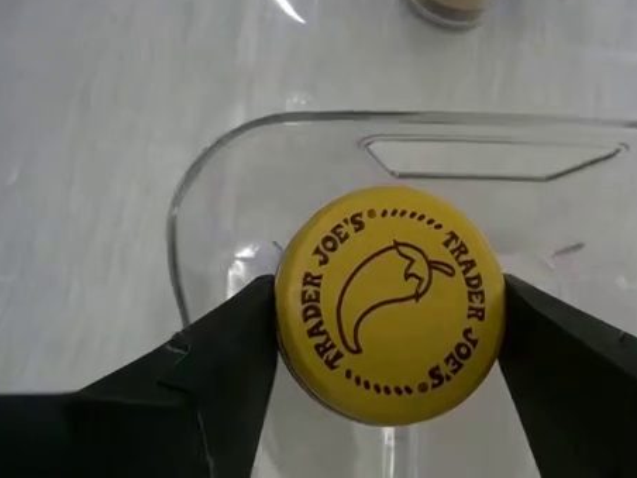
[request] Set the gripper width for the yellow-lidded spice jar: how wide is it (cm)? Round it.
[reply] 5 centimeters
